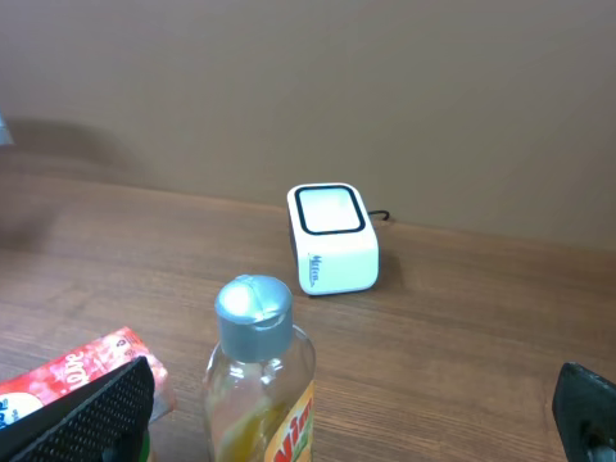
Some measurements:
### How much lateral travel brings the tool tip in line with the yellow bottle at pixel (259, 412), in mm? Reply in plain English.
Probably 40 millimetres left.

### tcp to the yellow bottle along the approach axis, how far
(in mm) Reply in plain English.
Roughly 56 millimetres.

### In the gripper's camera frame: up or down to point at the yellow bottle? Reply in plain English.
Direction: down.

